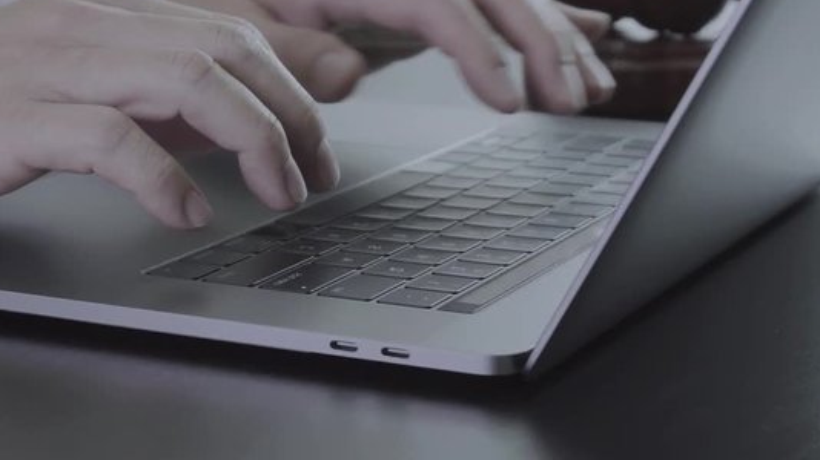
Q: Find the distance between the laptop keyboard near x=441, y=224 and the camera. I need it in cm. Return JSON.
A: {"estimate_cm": 106.6}
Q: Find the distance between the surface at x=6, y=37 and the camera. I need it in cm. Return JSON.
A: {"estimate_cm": 108.4}
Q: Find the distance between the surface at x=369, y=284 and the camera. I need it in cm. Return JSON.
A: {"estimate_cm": 95.7}
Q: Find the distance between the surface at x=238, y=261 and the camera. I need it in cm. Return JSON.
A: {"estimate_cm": 99.6}
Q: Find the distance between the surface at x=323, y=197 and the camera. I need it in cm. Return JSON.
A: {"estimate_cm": 112.4}
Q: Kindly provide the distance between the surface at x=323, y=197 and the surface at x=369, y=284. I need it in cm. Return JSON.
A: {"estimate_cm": 17.2}
